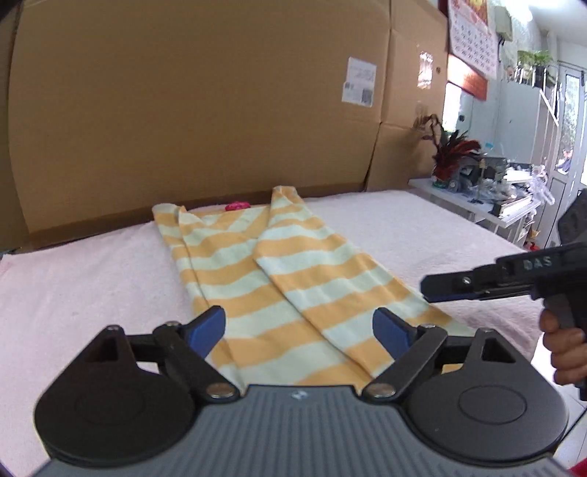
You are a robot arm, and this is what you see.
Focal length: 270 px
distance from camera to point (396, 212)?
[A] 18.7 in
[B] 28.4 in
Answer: [A]
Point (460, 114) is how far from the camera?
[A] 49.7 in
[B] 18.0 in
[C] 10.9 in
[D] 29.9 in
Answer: [D]
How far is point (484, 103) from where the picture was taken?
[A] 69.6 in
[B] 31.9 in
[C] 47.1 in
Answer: [B]
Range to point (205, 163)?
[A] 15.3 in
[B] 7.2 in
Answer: [A]
